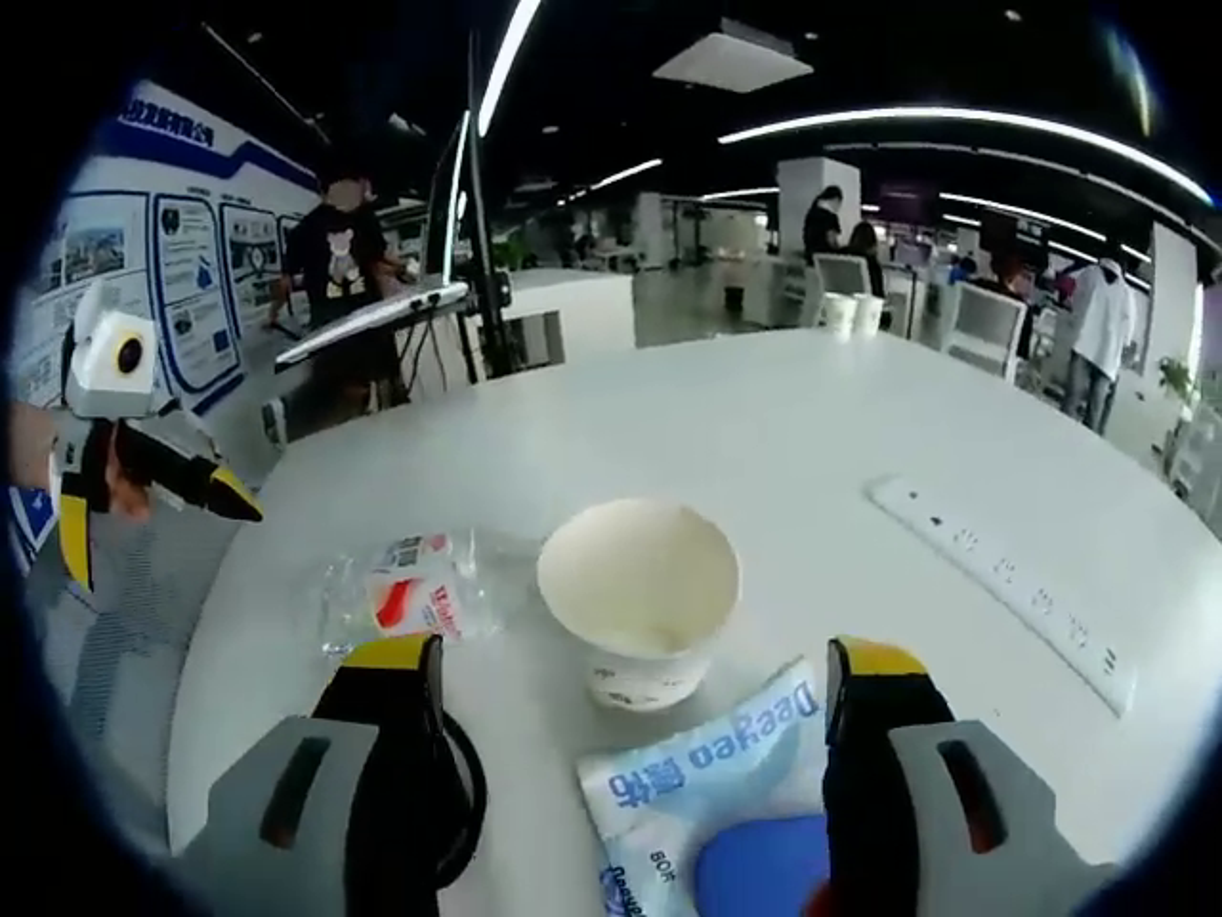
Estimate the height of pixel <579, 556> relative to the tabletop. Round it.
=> Approximately 7 centimetres.
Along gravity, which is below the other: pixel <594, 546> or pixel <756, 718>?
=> Pixel <756, 718>.
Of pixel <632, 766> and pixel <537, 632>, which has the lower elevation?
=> Pixel <537, 632>.
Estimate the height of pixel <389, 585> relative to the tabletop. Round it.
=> Approximately 5 centimetres.
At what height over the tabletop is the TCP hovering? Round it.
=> Approximately 6 centimetres.
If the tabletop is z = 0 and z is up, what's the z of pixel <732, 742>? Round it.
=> Approximately 2 centimetres.
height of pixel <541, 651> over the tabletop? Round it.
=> Approximately 0 centimetres.
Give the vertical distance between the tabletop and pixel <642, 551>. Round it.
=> Approximately 6 centimetres.
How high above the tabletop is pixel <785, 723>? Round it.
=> Approximately 2 centimetres.
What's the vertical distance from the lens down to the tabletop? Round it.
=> Approximately 18 centimetres.
